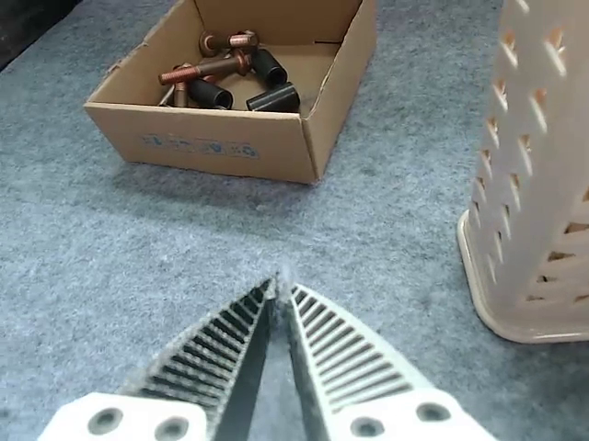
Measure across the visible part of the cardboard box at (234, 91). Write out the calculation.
Physical span ≈ 17.1 cm
Edges: (95, 91), (356, 91)
Span in pixels = 356 − 95 = 261 px
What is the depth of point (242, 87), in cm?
32.5
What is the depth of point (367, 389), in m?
0.09
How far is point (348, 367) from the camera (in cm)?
9.2
